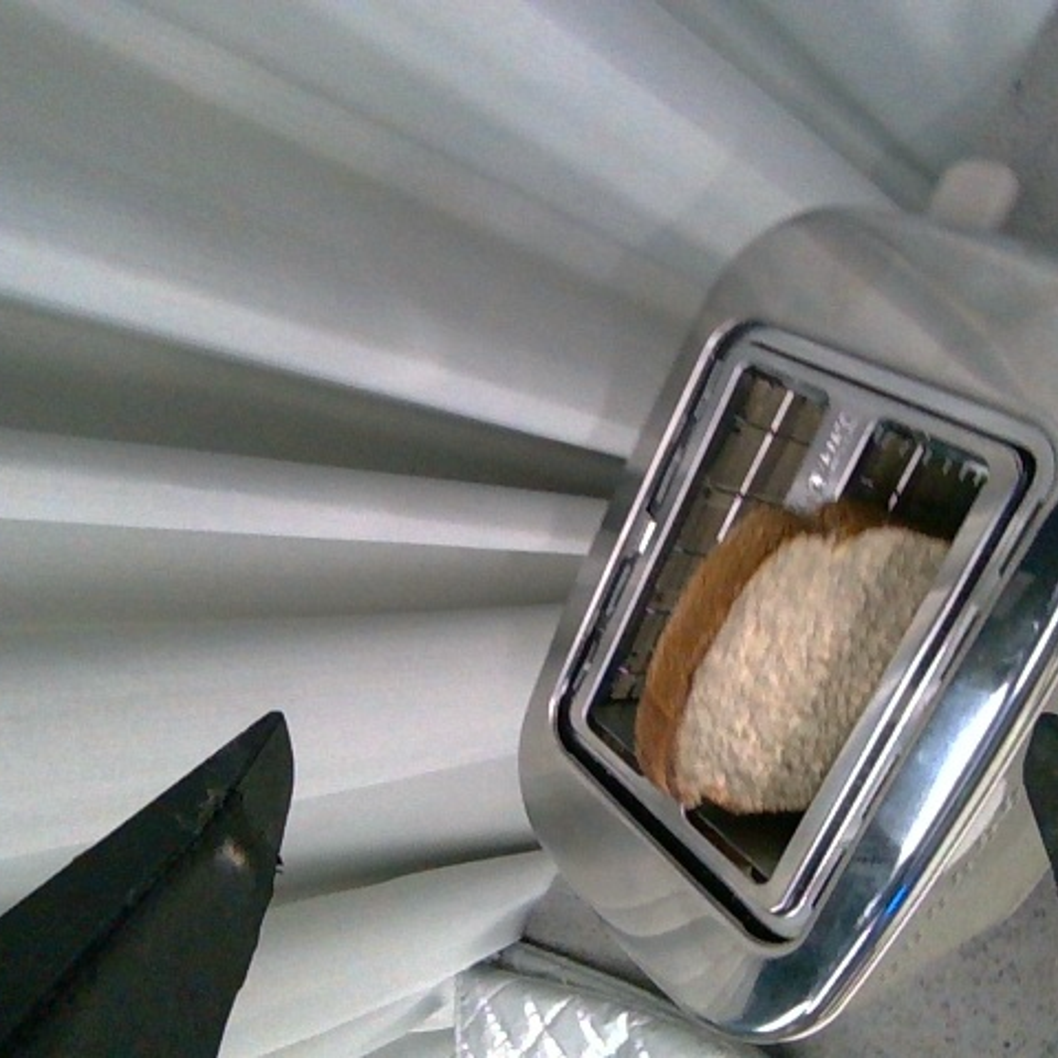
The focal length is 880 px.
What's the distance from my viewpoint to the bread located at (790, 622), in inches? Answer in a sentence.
The distance between the lens and the bread located at (790, 622) is 9.6 inches.
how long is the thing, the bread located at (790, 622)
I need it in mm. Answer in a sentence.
The real-world length of the bread located at (790, 622) comes to approximately 99 millimetres.
